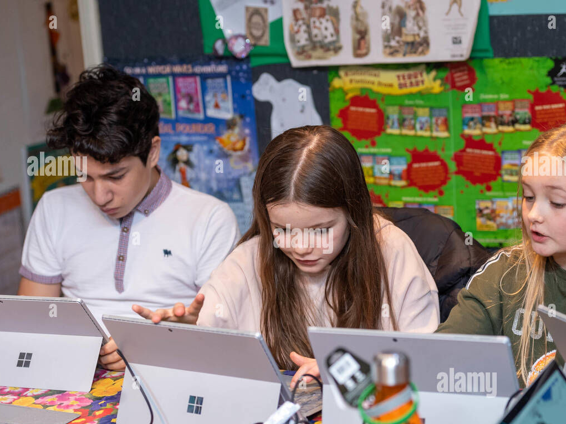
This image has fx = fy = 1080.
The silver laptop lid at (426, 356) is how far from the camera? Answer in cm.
148.4 cm.
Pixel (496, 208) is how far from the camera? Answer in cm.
249.4 cm.
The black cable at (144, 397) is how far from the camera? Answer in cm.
168.4 cm.
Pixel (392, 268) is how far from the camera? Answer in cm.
203.6 cm.
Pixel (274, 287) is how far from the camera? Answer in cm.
202.8 cm.
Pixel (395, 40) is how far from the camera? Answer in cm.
244.9 cm.
